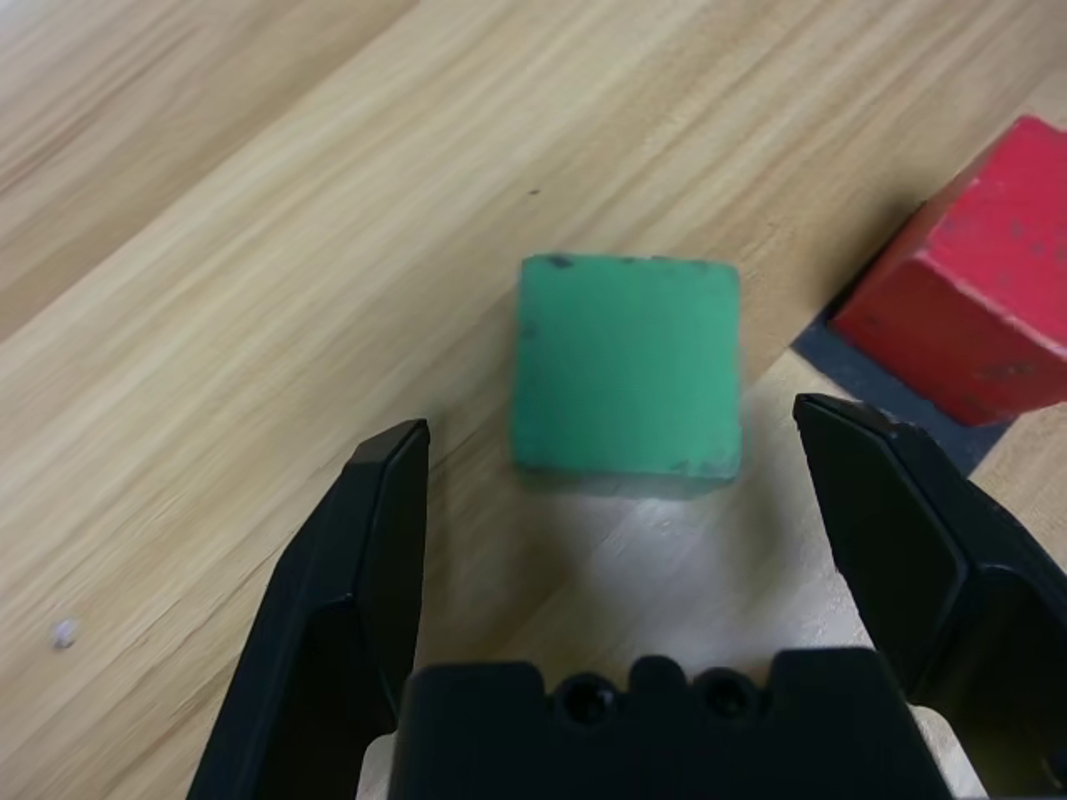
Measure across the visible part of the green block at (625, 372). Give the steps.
True size ≈ 4.0 cm
Edge pixels: (513, 367), (740, 379)
Size in the image = √((740 - 513)² + (379 - 367)²) = 227 px
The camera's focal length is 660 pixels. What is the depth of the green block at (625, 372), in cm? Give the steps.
Distance = focal length × true size / size in the image = 660 × 4.0 / 227 = 11.6 cm
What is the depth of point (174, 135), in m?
0.175
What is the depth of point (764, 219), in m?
0.164
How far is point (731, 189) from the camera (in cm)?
16.7
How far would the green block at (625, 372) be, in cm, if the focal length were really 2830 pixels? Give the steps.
Distance = focal length × true size / size in the image = 2830 × 4.0 / 227 = 49.9 cm
